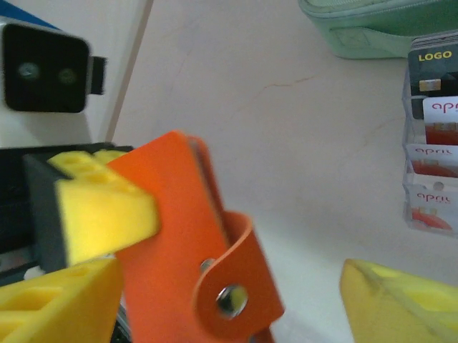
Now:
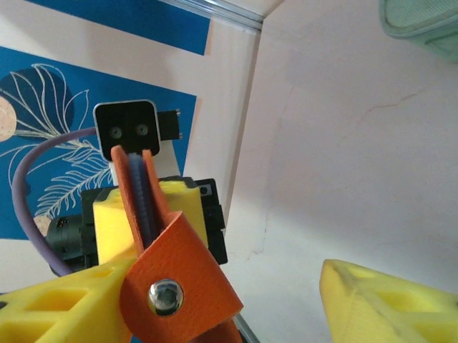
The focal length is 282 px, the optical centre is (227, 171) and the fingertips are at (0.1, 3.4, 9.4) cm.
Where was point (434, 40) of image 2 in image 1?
[337, 28]
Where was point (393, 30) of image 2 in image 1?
[310, 7]
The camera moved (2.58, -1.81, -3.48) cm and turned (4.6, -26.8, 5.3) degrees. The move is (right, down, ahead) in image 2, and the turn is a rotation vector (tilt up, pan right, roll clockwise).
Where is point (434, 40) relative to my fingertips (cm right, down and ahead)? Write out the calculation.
Same point in image 1: (337, 28)
Lens distortion: small
Without the rotation = (337, 28) rotated by (-4.6, 26.8, -5.3) degrees = (509, -9)
Disparity in x = 509 - 434 = 75 px
Pixels from centre = 509 - 227 = 282 px
Depth = (focal length * move right - pixels from centre * move ahead) / disparity = (282 * 2.58 - 282 * (-3.48)) / 75 = (727.56 - (-981.36)) / 75 = 1708.92 / 75 = 22.8 cm
Right of the camera: about 16.9 cm
Down from the camera: about -10.8 cm
From the fingertips = (right, down, depth) - fingertips = (16.9, -10.8, 22.8) - (0.1, 3.4, 9.4) = (16.8, -14.2, 13.4) cm
Is that point where the fingertips would close? no
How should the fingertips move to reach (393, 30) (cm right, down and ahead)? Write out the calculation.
Same point in image 1: (310, 7)
Lens distortion: small
Without the rotation = (310, 7) rotated by (-4.6, 26.8, -5.3) degrees = (460, -20)
Disparity in x = 460 - 393 = 67 px
Pixels from centre = 460 - 227 = 233 px
Depth = (focal length * move right - pixels from centre * move ahead) / disparity = (282 * 2.58 - 233 * (-3.48)) / 67 = (727.56 - (-810.84)) / 67 = 1538.4 / 67 = 23.0 cm
Right of the camera: about 13.7 cm
Down from the camera: about -11.7 cm
From the fingertips = (right, down, depth) - fingertips = (13.7, -11.7, 23.0) - (0.1, 3.4, 9.4) = (13.6, -15.1, 13.6) cm
Is that point where the fingertips would close? no
